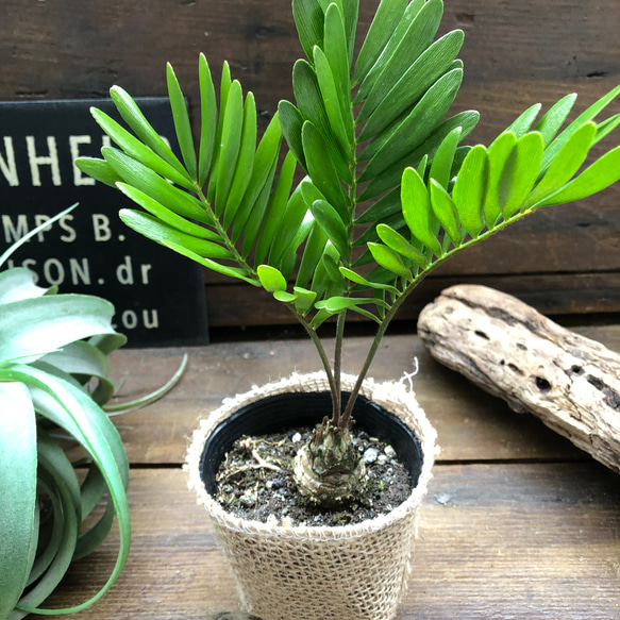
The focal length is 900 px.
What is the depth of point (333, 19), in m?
0.287
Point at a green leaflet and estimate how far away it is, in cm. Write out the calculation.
Pixel: (230, 144)
Edge pixels: (218, 216), (239, 84)
Span in pixels = sqrt((239 - 218)^2 + (216 - 84)^2) = 134 px
True span ≈ 4.7 cm
Distance from the camera = focal length * true span / span in pixels = 900 * 4.7 / 134 = 31.6 cm
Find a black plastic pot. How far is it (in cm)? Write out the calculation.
Pixel: (306, 417)
Edge pixels: (208, 436), (408, 428)
Span in pixels = sqrt((408 - 208)^2 + (436 - 428)^2) = 200 px
True span ≈ 9.1 cm
Distance from the camera = focal length * true span / span in pixels = 900 * 9.1 / 200 = 41.0 cm
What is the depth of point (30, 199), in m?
0.517
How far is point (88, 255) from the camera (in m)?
0.535
